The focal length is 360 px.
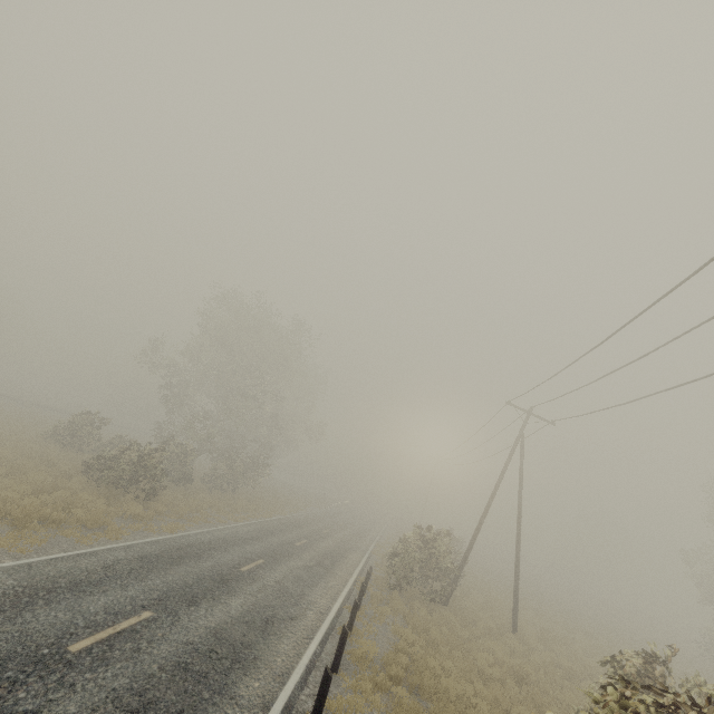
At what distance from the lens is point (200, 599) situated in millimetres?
9875

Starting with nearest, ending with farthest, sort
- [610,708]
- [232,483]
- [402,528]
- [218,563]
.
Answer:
[610,708] < [218,563] < [232,483] < [402,528]

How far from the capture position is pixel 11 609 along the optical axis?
691 cm

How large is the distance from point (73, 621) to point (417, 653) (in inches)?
411

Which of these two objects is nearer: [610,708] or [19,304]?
[610,708]

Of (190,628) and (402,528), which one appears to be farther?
(402,528)

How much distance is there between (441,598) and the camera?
60.0ft

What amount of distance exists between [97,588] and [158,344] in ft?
92.1

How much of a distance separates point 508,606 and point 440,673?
17.6 metres

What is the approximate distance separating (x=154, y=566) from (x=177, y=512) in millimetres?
7800

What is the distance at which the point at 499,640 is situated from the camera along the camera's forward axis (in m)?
15.8

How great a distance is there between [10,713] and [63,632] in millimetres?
2110

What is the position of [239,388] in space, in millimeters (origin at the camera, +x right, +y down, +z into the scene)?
(-9834, 2657, 29828)

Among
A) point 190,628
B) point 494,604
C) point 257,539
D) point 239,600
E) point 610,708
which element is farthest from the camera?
point 494,604

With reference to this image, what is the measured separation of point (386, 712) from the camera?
8047 millimetres

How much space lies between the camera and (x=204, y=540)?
1538cm

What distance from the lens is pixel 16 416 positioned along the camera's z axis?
3044cm

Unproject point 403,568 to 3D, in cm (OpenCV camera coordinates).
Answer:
(239, 1090, 1841)

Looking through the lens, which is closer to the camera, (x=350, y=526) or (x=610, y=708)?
(x=610, y=708)

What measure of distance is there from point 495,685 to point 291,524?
1698 centimetres
